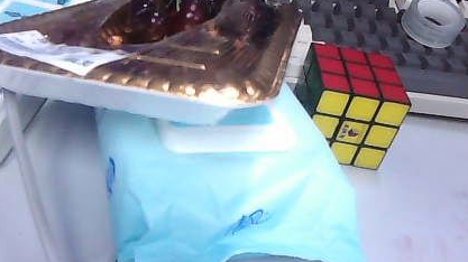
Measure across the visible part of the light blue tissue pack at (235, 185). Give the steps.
True span: about 11.5 cm
Edge pixels: (111, 201), (341, 172)
Span in the image = sqrt((341 - 111)^2 + (201 - 172)^2) = 232 px
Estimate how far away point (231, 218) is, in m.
0.227
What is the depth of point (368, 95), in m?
0.310
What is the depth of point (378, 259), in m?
0.281
